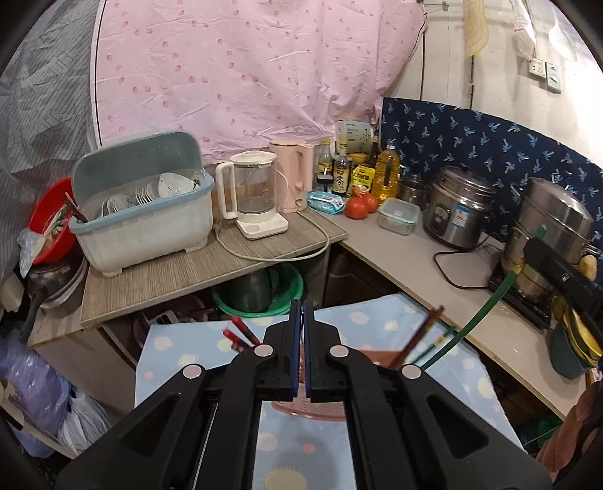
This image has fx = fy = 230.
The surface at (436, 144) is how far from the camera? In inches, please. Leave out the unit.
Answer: 35
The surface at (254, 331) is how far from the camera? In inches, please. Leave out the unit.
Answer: 18
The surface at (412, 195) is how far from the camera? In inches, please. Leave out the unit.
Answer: 36
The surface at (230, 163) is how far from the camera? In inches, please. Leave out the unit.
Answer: 23
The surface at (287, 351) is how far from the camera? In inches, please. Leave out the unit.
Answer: 3
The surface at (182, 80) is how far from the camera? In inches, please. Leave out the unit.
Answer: 20
